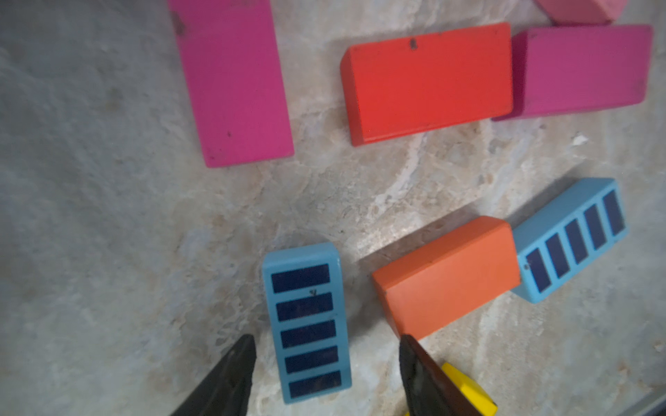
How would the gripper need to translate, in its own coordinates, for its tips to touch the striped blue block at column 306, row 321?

left 0.8cm / up 1.3cm / back 0.1cm

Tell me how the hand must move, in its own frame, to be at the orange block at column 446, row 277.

right 4.9cm / up 2.1cm / forward 1.3cm

